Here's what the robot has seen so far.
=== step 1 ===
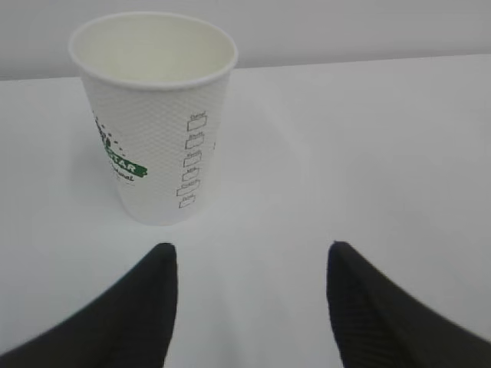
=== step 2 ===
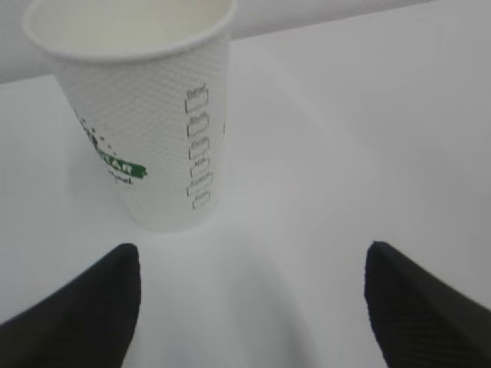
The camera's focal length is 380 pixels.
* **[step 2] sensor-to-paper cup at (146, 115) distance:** 14.8 centimeters
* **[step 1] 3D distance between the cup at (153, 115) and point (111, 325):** 12.2 centimeters
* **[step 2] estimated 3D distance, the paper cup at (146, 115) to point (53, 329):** 9.2 centimeters
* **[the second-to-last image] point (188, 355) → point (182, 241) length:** 7.3 centimeters
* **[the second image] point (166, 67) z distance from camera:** 13.4 centimeters
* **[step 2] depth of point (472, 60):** 34.8 centimeters
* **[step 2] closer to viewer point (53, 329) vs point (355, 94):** point (53, 329)
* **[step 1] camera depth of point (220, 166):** 30.5 centimeters
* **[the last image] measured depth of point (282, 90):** 31.9 centimeters
